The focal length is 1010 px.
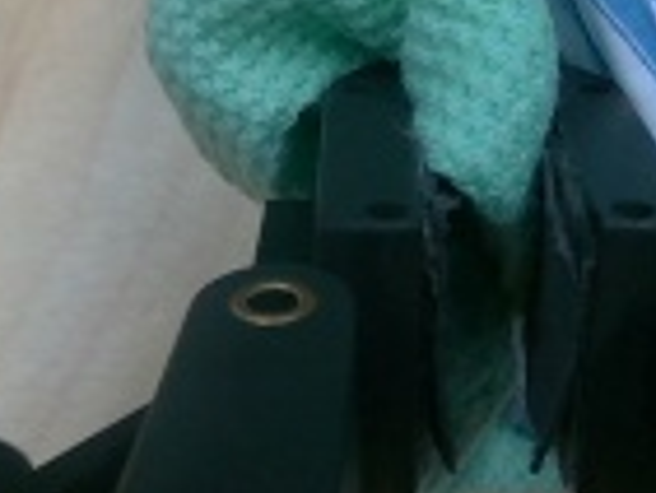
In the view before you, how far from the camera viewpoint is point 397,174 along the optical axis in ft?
0.269

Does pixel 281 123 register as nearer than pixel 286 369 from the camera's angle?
No

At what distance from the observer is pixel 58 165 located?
6.20 inches

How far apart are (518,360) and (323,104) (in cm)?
3.0

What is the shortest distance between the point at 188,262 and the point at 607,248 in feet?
0.280

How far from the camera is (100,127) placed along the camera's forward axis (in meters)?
0.160

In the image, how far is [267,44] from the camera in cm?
9.0

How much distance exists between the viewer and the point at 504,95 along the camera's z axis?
84 mm

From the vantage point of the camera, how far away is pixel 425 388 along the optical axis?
3.40 inches

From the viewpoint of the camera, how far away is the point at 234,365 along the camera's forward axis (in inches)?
2.66

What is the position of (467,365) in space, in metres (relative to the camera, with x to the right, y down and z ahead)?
(0.013, 0.011, 0.097)

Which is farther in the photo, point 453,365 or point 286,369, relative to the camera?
point 453,365

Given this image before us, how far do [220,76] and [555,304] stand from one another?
0.036 meters

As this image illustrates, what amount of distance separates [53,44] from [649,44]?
10.5 centimetres

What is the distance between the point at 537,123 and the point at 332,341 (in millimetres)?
30

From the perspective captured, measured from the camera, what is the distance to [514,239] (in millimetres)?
91

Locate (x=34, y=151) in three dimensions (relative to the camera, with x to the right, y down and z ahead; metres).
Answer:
(-0.045, -0.015, 0.159)

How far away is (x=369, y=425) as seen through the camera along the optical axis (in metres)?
0.084

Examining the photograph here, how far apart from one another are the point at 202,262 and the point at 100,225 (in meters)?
0.017

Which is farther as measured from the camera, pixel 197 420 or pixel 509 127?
pixel 509 127

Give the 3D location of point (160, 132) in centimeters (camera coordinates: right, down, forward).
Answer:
(-2.6, -1.8, 15.9)
